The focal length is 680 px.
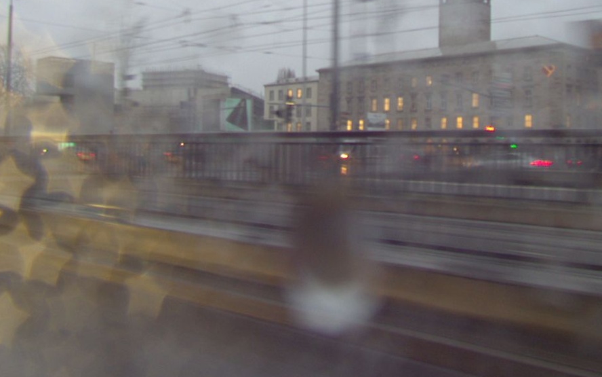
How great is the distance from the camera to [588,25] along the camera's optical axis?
12.3 metres

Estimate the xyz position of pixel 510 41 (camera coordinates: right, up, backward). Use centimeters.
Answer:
(1435, 975, -4548)

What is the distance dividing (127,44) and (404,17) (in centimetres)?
1046

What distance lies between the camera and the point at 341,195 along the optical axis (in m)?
15.3

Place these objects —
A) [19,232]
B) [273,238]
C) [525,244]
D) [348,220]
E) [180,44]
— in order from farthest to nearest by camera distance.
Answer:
1. [180,44]
2. [273,238]
3. [348,220]
4. [525,244]
5. [19,232]

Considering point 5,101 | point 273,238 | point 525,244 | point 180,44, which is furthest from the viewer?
point 5,101

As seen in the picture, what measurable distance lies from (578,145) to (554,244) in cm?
148

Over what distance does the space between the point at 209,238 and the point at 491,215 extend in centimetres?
710

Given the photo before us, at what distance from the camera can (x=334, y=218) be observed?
13201 millimetres

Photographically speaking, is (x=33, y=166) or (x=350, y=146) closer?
(x=33, y=166)

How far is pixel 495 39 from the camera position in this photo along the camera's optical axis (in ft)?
148

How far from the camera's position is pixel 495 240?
10.9 meters

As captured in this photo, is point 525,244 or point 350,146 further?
point 350,146

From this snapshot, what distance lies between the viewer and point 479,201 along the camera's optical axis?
13380mm

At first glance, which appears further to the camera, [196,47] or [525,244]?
[196,47]

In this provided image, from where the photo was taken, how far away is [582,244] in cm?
997

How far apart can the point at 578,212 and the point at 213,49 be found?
22456 millimetres

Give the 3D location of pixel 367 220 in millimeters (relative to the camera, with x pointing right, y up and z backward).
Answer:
(1221, -555, -12553)

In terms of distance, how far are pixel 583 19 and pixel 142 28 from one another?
42.8ft

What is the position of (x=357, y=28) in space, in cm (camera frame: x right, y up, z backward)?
(137, 372, -1596)

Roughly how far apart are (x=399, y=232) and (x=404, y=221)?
220 millimetres

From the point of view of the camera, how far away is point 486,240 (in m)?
11.0

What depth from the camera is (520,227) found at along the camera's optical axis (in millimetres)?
10601
